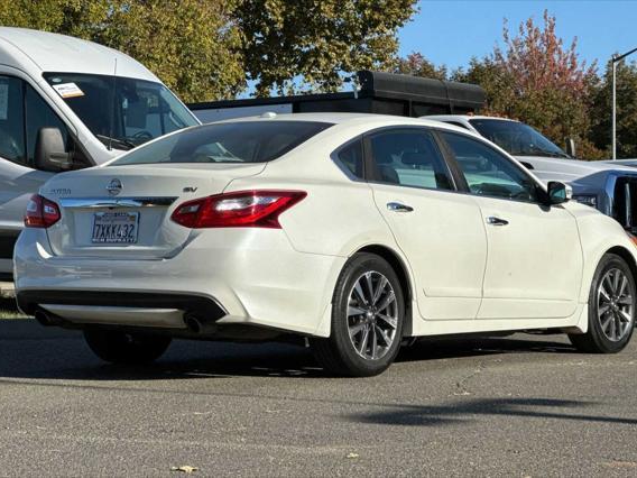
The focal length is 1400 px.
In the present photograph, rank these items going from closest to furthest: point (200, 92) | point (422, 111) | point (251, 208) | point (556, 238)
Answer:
1. point (251, 208)
2. point (556, 238)
3. point (422, 111)
4. point (200, 92)

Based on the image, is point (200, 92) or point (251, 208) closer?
point (251, 208)

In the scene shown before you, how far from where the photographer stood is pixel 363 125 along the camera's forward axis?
29.1 ft

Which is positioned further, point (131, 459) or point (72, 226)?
point (72, 226)

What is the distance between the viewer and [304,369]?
906 cm

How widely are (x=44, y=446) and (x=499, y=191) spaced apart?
448cm

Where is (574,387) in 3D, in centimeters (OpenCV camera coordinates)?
(152, 88, 827)

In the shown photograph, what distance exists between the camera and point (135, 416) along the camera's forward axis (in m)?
6.93

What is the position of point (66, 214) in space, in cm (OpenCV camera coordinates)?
(-148, -14, 825)

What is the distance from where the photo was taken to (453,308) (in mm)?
8984

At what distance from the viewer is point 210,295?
25.2ft

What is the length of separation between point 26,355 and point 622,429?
4.65 metres

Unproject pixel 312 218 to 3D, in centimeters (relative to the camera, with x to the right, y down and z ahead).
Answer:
(-4, -12, 801)

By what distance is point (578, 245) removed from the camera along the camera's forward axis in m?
9.99

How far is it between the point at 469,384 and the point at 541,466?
2.59 meters

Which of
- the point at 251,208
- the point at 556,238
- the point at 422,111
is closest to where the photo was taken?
the point at 251,208

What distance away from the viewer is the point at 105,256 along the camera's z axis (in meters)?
7.99

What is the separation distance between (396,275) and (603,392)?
144 cm

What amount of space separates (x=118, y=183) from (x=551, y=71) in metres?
59.9

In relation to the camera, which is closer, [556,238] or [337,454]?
[337,454]

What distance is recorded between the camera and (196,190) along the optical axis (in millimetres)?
7808

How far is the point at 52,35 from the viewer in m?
13.8

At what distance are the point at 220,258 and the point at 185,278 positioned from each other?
9.1 inches
